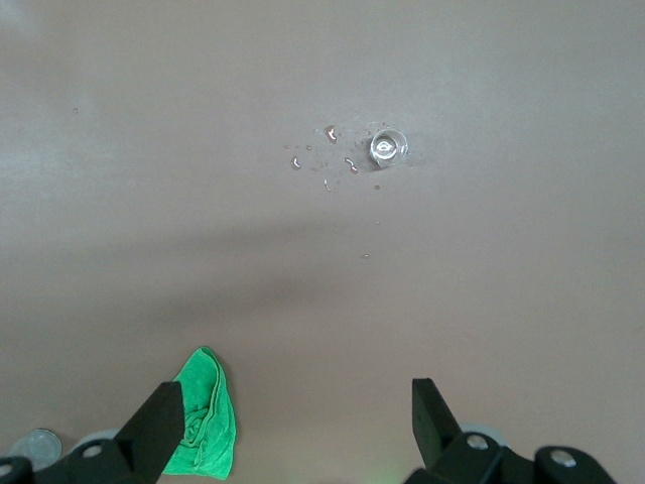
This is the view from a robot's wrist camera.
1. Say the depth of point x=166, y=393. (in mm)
About 151 mm.
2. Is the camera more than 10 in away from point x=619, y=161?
Yes.
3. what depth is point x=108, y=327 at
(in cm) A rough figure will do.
About 66 cm.
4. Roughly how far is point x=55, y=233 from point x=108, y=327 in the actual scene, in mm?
About 176 mm.
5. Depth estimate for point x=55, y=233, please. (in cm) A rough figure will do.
About 63 cm.
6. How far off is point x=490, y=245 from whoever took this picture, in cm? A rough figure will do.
About 62 cm.
